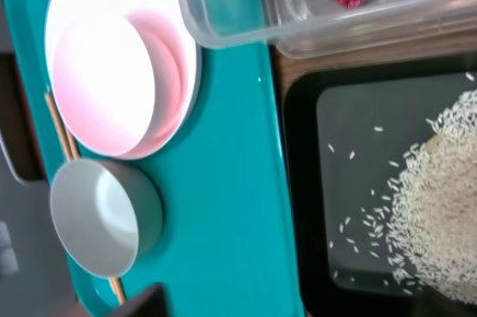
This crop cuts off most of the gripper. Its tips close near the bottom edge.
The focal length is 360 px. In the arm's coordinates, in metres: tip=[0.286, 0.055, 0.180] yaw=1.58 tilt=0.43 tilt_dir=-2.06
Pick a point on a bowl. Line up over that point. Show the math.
Bowl: at (107, 213)
Going straight down, the gripper lands at: (387, 168)
Offset right in the picture ≈ -0.293 m
Offset up in the picture ≈ -0.075 m
Picture right, in the arm's axes = (cos(yaw), sin(yaw)) = (cos(1.58), sin(1.58)) = (-0.009, 1.000)
Picture up, in the arm's axes = (-sin(yaw), cos(yaw)) = (-1.000, -0.009)
Move = offset right * picture right + offset up * picture up = -0.293 * (-0.009, 1.000) + (-0.075) * (-1.000, -0.009) = (0.078, -0.292) m
New position = tip + move = (0.286, 0.055) + (0.078, -0.292) = (0.364, -0.237) m
Distance to move = sqrt(0.078^2 + (-0.292)^2) = 0.302 m
Lined up to begin with (within 0.02 m)? 0.302 >= 0.02, so no
